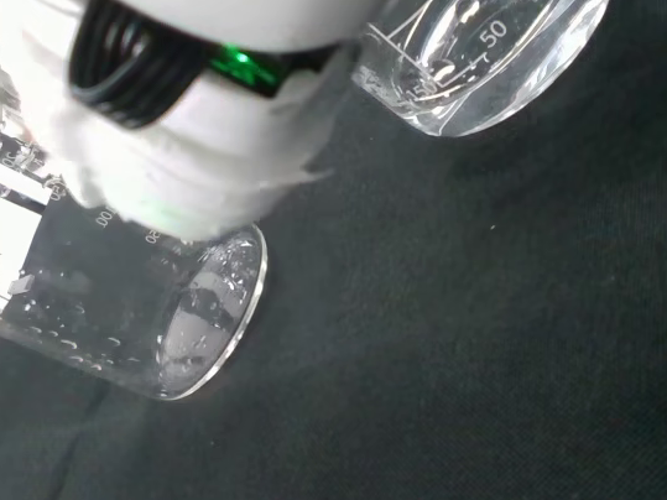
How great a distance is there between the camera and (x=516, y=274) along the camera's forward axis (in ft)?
0.482

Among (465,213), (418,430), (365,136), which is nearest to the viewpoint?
(418,430)

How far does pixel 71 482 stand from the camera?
0.866 ft

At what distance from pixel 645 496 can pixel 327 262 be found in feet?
0.369

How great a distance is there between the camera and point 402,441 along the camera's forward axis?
0.487ft

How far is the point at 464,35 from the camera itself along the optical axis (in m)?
0.159

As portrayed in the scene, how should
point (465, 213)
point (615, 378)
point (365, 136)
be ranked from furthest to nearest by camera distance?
1. point (365, 136)
2. point (465, 213)
3. point (615, 378)

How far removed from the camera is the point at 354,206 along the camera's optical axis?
0.683 feet

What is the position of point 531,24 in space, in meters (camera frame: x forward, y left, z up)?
(0.159, -0.042, 0.048)

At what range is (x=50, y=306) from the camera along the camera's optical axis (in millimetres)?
201

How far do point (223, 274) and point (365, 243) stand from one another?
0.169ft

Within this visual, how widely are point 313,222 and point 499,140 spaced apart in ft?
0.225

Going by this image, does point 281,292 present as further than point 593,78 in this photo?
Yes

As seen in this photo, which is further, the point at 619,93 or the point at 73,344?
the point at 73,344

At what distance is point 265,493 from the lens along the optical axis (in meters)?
0.175

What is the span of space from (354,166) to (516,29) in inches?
2.85

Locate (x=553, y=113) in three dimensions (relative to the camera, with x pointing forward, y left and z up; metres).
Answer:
(0.162, -0.047, 0.029)

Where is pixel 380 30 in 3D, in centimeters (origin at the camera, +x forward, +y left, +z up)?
(15.6, -1.0, 4.5)

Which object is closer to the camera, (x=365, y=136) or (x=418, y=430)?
(x=418, y=430)

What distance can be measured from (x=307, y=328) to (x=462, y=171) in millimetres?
57

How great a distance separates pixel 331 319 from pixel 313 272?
0.072 feet

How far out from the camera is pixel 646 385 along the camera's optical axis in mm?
114

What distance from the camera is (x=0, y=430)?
0.360m
